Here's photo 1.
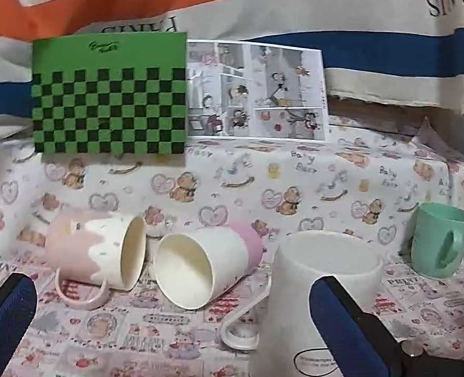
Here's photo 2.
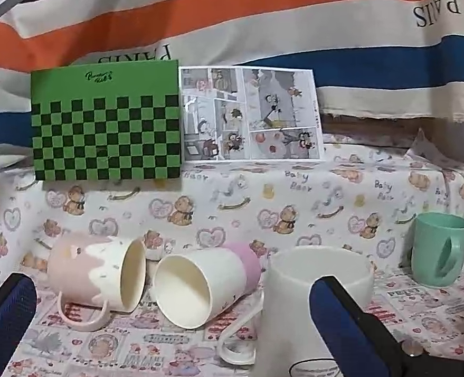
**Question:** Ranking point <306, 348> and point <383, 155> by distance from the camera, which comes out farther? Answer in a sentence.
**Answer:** Between point <306, 348> and point <383, 155>, the object deeper in the scene is point <383, 155>.

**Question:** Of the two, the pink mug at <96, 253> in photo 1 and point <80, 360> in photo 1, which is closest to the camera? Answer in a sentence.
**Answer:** Measured from the camera, the closer of the pink mug at <96, 253> in photo 1 and point <80, 360> in photo 1 is point <80, 360> in photo 1.

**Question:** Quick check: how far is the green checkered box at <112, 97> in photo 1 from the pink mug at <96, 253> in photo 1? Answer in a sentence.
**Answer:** Measured in 3D, the distance from the green checkered box at <112, 97> in photo 1 to the pink mug at <96, 253> in photo 1 is 162 mm.

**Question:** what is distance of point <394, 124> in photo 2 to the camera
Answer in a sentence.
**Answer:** Measured from the camera, point <394, 124> in photo 2 is 567 mm away.

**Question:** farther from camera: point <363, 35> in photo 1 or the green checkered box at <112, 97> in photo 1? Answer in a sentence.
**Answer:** Comparing the green checkered box at <112, 97> in photo 1 and point <363, 35> in photo 1, the more distant object is point <363, 35> in photo 1.

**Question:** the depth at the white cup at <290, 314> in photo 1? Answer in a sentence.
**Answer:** The camera is separated from the white cup at <290, 314> in photo 1 by 190 mm.

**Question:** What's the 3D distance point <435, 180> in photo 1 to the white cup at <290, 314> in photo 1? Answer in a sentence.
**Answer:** In the real scene, point <435, 180> in photo 1 and the white cup at <290, 314> in photo 1 are separated by 380 mm, point to point.

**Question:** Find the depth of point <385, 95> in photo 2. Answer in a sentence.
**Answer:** Looking through the camera, point <385, 95> in photo 2 is about 453 mm away.

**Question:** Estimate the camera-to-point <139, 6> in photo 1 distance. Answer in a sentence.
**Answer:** In camera coordinates, point <139, 6> in photo 1 has a depth of 397 mm.

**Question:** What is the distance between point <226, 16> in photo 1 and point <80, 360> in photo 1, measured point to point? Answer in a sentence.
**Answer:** distance from point <226, 16> in photo 1 to point <80, 360> in photo 1 is roughly 485 mm

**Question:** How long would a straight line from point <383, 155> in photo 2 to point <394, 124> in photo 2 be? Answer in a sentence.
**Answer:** The vector from point <383, 155> in photo 2 to point <394, 124> in photo 2 has a length of 92 mm.

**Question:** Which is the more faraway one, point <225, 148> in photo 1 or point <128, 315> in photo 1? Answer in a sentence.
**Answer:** Comparing how far point <225, 148> in photo 1 and point <128, 315> in photo 1 are from the camera, the farther is point <225, 148> in photo 1.

